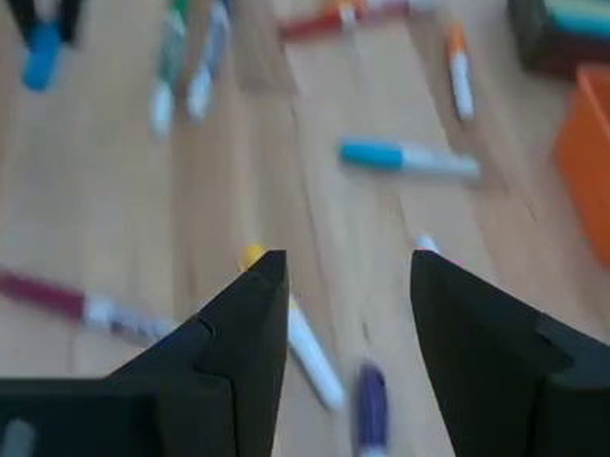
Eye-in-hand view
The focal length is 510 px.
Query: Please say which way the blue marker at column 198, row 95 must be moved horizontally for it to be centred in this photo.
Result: right
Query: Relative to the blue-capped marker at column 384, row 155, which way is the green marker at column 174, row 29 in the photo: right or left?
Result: left
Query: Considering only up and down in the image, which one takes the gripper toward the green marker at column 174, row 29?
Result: up
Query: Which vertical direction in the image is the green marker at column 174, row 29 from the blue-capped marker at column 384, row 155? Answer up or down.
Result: up
